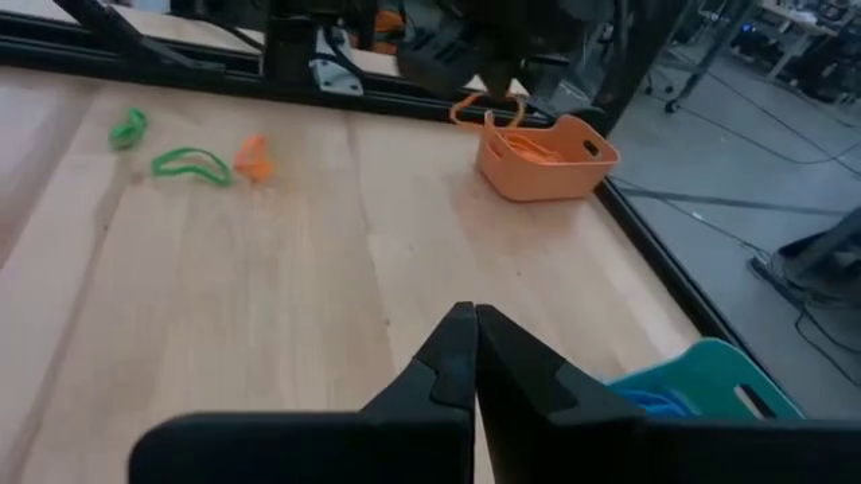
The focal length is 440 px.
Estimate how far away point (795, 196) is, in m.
3.136
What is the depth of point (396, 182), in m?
0.442
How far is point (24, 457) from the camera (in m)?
0.204
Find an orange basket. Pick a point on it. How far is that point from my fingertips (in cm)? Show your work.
Where the fingertips would meet: pixel (476, 317), depth: about 10.9 cm
Orange basket: pixel (552, 152), depth: about 55.8 cm
Ahead = object depth - fingertip depth = 55.8 - 10.9 = 44.9 cm
Right of the fingertips: about 14.1 cm
Down from the fingertips: about -13.5 cm
Straight-line distance = sqrt(ahead^2 + right^2 + down^2) = sqrt(44.9^2 + 14.1^2 + (-13.5)^2) = 49.0 cm
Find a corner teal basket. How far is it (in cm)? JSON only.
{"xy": [701, 377], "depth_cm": 32.4}
